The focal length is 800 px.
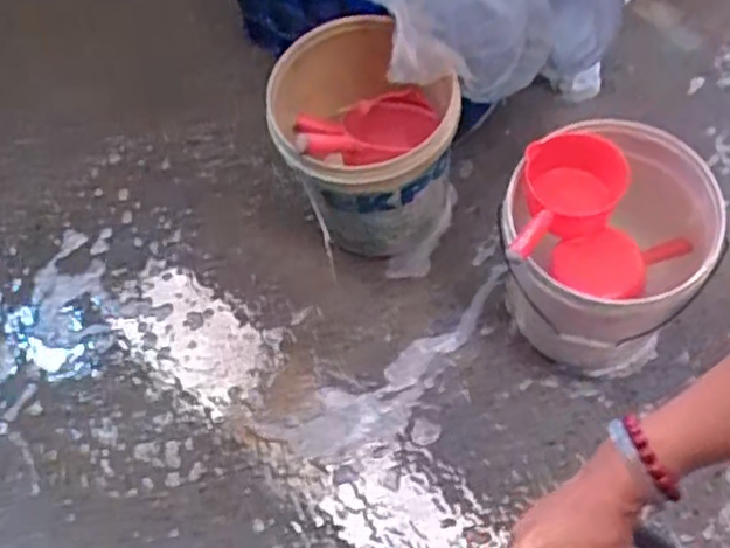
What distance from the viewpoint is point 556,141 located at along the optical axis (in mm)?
1226

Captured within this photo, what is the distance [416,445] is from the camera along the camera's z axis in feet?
4.566

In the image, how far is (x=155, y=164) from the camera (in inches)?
66.01

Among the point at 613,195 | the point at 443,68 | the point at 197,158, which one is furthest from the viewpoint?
the point at 197,158

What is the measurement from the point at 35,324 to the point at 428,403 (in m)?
0.762

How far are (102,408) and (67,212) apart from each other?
0.420m

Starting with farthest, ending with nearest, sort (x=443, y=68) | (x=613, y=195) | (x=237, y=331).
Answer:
1. (x=237, y=331)
2. (x=443, y=68)
3. (x=613, y=195)

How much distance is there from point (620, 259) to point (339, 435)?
0.564 meters

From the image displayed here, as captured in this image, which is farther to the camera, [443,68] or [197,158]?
[197,158]

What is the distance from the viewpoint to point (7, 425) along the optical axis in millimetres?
1447

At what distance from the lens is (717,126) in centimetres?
162.9

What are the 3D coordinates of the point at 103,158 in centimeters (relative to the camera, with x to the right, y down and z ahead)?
(-54.4, -24.1, 167.5)

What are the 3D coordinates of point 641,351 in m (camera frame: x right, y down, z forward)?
(0.489, 0.136, 1.418)

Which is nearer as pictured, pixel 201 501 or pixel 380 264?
pixel 201 501

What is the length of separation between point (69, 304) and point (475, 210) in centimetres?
82.0

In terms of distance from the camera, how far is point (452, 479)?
136.3 centimetres

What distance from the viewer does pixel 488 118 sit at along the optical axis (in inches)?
65.57

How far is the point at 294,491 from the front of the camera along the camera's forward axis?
1370 mm

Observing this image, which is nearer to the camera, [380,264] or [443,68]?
[443,68]

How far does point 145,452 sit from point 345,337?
402mm

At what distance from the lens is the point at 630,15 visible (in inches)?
69.83

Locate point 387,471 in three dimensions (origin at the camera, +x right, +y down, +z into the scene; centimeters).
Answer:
(3.8, 33.5, 137.6)

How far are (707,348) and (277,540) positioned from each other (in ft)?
2.692
